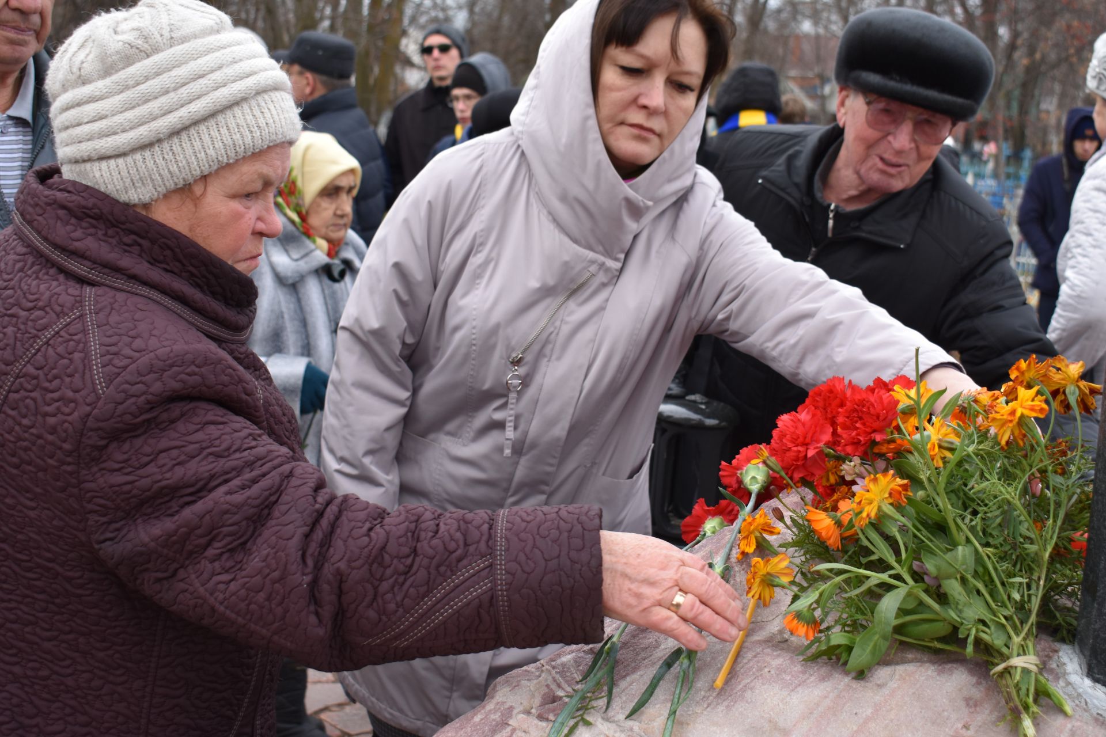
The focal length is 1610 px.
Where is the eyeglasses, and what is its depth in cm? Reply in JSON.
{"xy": [899, 113], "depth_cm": 285.3}
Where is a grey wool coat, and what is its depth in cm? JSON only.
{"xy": [300, 314], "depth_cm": 316.1}
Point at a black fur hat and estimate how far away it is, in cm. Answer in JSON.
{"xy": [916, 61], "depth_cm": 278.7}
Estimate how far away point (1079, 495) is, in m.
1.949
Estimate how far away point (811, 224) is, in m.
2.949
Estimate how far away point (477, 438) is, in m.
2.439
